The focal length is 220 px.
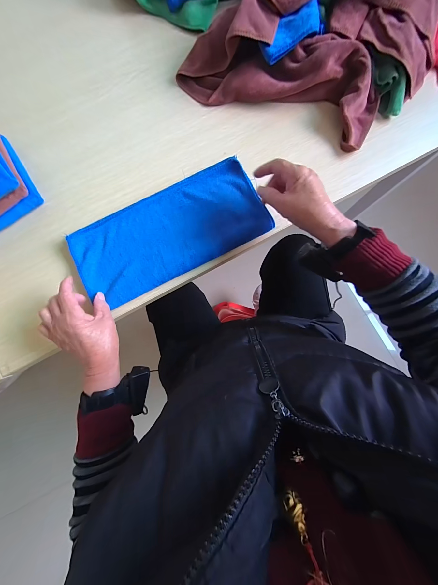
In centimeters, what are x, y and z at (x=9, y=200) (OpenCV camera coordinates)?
(-34.7, -15.2, 37.0)

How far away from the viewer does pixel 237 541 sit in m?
0.108

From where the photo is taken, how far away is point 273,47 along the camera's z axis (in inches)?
14.36

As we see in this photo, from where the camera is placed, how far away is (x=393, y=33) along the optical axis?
37.6 cm

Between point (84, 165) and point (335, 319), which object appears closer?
point (84, 165)

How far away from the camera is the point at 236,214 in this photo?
38.1 centimetres

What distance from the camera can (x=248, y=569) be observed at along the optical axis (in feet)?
0.341

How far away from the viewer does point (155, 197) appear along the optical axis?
392 millimetres

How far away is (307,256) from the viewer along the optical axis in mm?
321

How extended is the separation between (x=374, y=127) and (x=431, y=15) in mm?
199

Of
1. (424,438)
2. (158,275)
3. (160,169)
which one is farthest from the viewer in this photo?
(160,169)

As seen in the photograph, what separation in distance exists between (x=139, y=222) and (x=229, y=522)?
392 mm

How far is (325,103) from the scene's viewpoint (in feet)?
1.376

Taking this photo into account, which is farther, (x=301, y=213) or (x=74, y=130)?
(x=74, y=130)

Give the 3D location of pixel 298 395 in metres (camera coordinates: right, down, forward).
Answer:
(0.059, 0.077, 0.167)

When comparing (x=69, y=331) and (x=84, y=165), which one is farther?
(x=84, y=165)

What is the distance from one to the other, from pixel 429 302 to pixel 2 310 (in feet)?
2.065

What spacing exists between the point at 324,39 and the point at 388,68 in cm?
12.5

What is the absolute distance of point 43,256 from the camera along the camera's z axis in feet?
1.299

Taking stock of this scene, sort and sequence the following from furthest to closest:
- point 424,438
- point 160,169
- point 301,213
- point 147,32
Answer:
point 147,32, point 160,169, point 301,213, point 424,438

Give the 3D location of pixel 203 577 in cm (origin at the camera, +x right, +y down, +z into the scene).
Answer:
(-0.7, 12.4, 9.8)

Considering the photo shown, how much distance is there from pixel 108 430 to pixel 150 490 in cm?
20.2

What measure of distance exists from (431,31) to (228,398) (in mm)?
695
